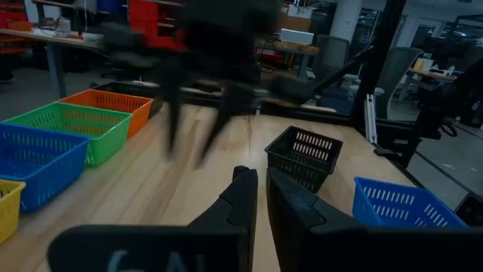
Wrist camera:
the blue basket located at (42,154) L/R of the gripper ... left
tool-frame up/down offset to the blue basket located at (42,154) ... down: 0.097 metres
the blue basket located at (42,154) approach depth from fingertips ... 0.248 metres
